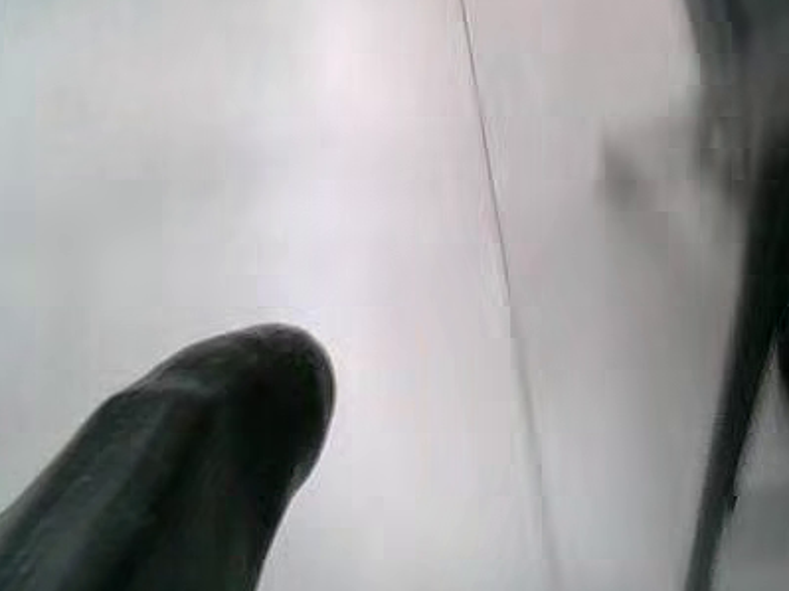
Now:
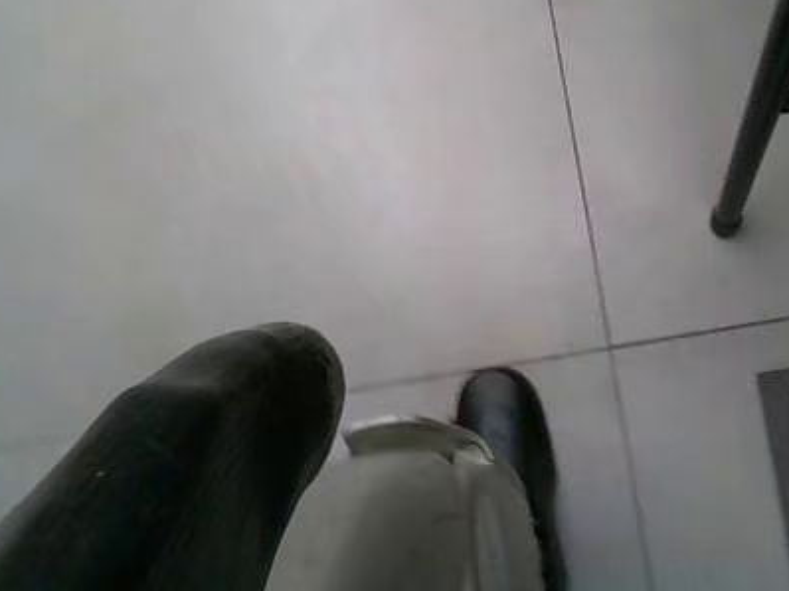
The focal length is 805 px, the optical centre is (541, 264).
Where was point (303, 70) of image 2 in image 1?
hidden
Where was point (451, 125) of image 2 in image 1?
[439, 492]
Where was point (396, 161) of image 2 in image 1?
[385, 524]
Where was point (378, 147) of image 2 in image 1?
[370, 509]
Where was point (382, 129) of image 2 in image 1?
[375, 492]
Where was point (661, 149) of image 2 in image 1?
[631, 525]
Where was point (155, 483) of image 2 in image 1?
on the gripper
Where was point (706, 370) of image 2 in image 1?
out of view
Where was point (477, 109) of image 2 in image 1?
[464, 478]
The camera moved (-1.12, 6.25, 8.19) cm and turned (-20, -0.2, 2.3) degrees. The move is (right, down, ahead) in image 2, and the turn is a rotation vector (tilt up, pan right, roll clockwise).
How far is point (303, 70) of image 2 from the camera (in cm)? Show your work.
Same point in image 1: hidden, so can't triangulate
Depth by eye ≈ 66.0 cm
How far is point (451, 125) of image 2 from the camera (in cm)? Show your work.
Same point in image 1: (439, 492)
Lens distortion: small
With the camera's turn undone = (439, 492) rotated by (20, 0.2, -2.3) degrees = (449, 209)
Parallax in y = 209 − 125 = 84 px
Pixels from centre = 209 − 264 = -55 px
Depth = (focal length × move down − pixels from centre × move ahead) ÷ parallax = (805 × 6.25 − (-55) × 8.19) ÷ 84 = (5031.25 − (-450.45)) ÷ 84 = 5481.7 ÷ 84 = 65.3 cm
